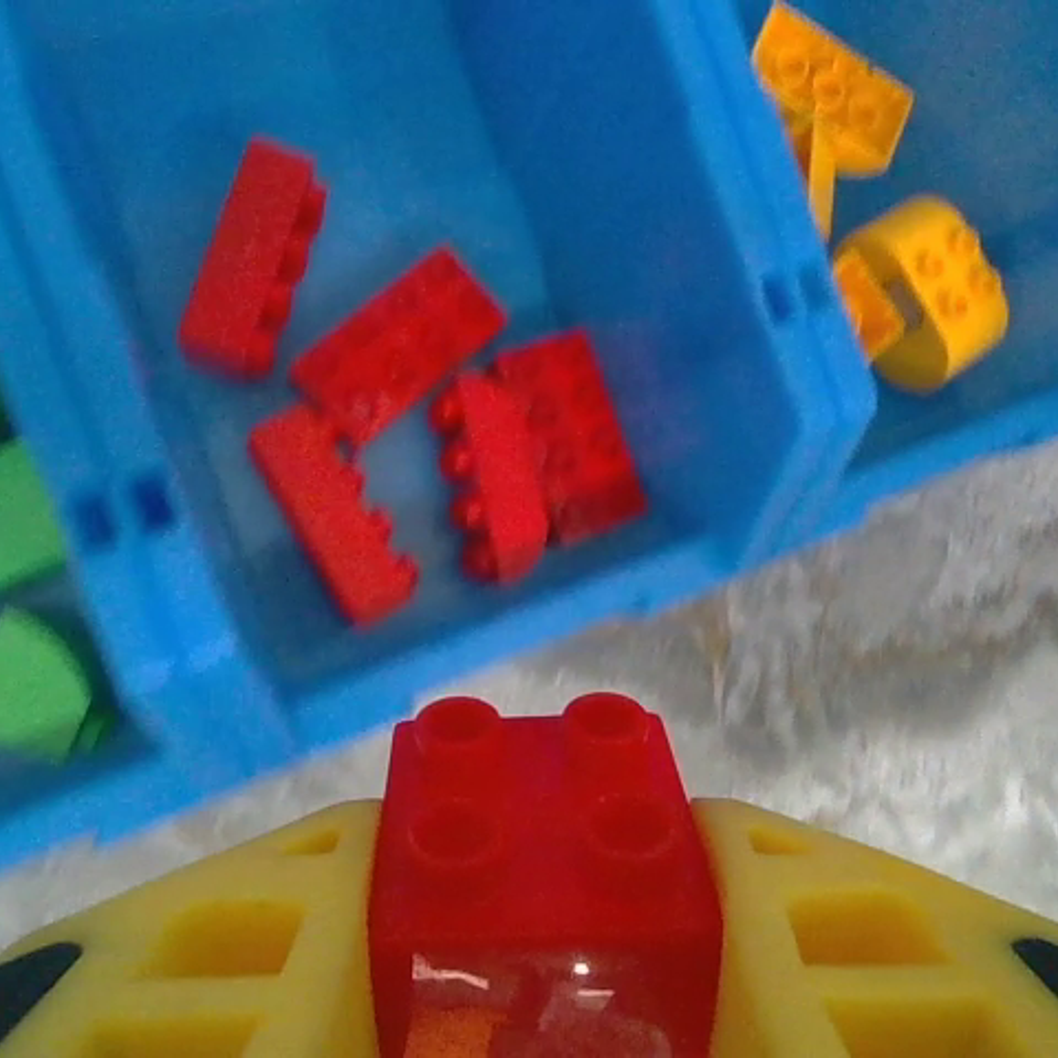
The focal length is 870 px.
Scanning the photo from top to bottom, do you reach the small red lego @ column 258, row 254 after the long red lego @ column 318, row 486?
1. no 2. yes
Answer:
1.
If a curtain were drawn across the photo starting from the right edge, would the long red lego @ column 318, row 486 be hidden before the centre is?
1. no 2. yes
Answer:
1.
